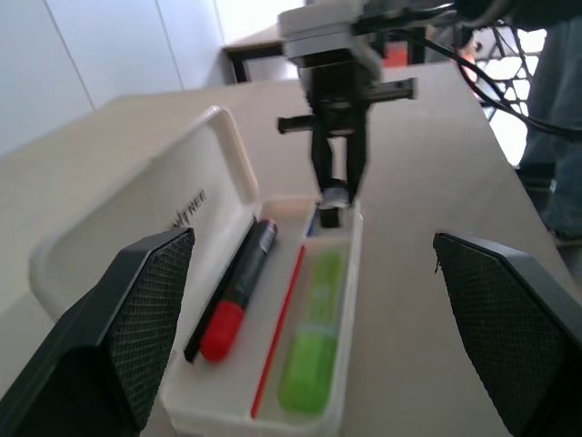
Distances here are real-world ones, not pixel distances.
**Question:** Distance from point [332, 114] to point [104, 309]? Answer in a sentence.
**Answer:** They're about 8.6 inches apart.

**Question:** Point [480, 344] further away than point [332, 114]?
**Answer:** No.

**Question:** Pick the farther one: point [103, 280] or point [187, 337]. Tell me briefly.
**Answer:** Point [187, 337], I'd say.

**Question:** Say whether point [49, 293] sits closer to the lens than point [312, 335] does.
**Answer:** Yes.

